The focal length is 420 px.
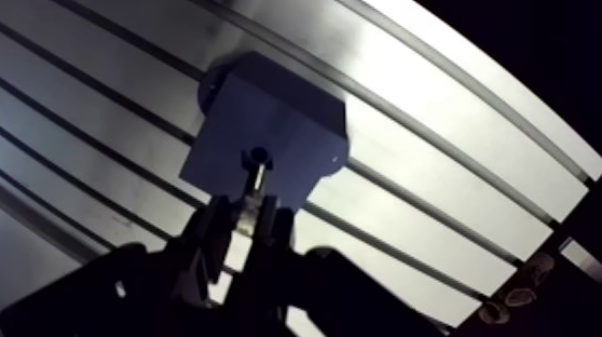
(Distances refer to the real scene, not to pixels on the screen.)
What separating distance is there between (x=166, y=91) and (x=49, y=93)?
11.8 cm

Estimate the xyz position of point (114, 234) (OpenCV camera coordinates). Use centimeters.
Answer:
(-17.8, 6.3, 36.3)

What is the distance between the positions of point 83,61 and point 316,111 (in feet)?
0.65

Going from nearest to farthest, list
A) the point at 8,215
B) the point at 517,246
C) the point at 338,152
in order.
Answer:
the point at 338,152 → the point at 517,246 → the point at 8,215

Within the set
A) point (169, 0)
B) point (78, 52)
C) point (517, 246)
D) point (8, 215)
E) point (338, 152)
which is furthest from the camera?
point (8, 215)

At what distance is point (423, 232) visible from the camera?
1.082 feet

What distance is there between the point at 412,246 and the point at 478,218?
0.06m

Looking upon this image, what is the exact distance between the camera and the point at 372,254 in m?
0.34

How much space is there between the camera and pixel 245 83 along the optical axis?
0.22 m

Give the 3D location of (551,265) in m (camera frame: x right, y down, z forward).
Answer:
(1.011, 0.392, 1.417)

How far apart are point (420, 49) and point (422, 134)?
6.5cm

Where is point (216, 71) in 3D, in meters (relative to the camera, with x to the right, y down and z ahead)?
(-0.059, -0.066, 0.276)

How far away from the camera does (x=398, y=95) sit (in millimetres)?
282

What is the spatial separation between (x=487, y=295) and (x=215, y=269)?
1.004 ft

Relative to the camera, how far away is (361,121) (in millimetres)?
293

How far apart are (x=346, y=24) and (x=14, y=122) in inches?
12.31

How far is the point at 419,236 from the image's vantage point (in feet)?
1.09

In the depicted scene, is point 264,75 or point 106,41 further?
point 106,41

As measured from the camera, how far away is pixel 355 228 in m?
0.34

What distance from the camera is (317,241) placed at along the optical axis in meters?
0.34

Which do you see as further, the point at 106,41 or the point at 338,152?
the point at 106,41

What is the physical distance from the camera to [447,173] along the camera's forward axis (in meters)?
0.30
